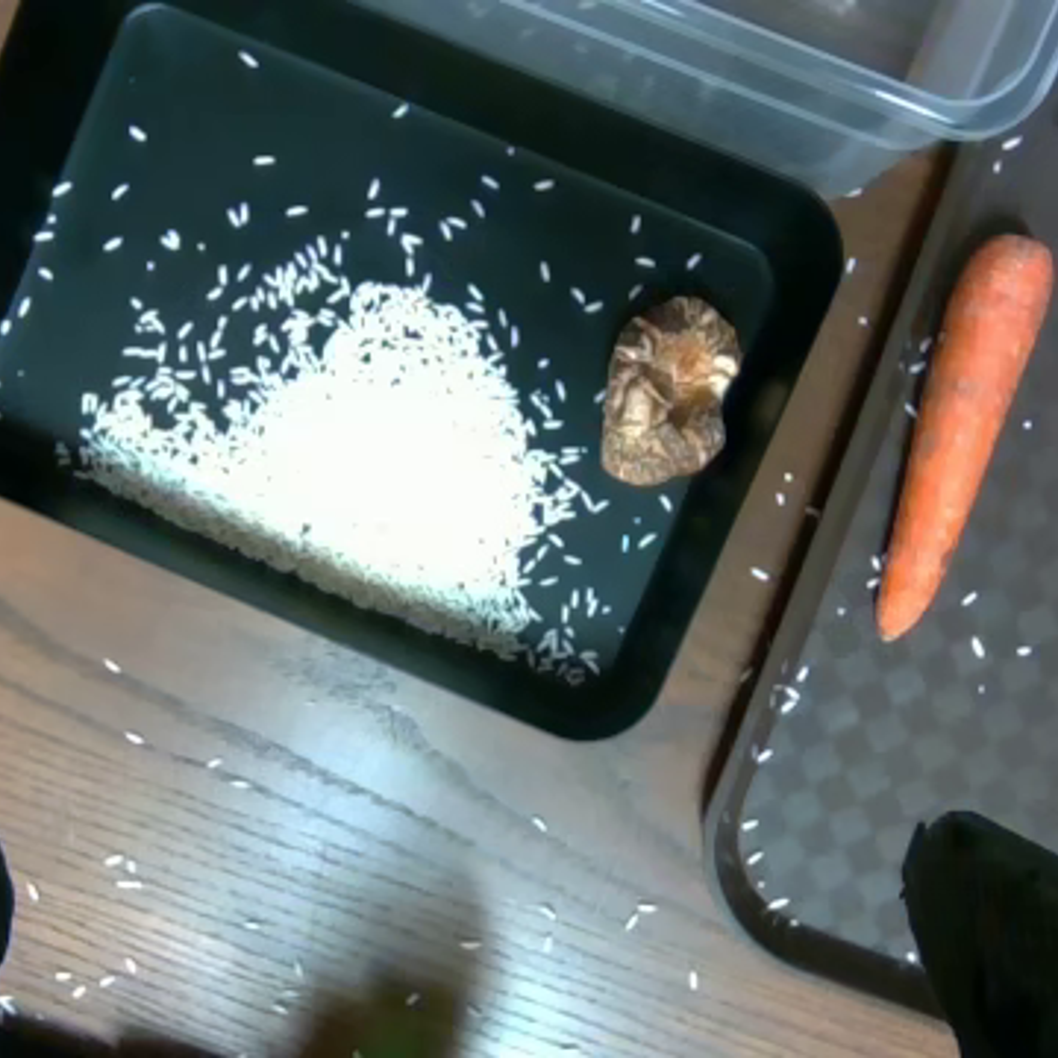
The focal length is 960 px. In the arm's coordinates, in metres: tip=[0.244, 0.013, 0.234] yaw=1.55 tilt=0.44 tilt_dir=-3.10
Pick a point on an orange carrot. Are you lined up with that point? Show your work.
Orange carrot: pixel (1003, 289)
Spot straight below the gripper: (475, 613)
Offset right in the image ≈ 0.167 m
Offset up in the image ≈ 0.108 m
Image right, in the arm's axes = (cos(yaw), sin(yaw)) = (cos(1.55), sin(1.55)) = (0.021, 1.000)
Image up, in the arm's axes = (-sin(yaw), cos(yaw)) = (-1.000, 0.021)
Move = offset right · image right + offset up · image up = 0.167 · (0.021, 1.000) + 0.108 · (-1.000, 0.021) = (-0.104, 0.169) m
Target = tip + move = (0.244, 0.013) + (-0.104, 0.169) = (0.140, 0.182) m
Distance to move = √((-0.104)² + 0.169²) = 0.198 m
Lined up (within 0.02 m)? 0.198 ≥ 0.02, so no
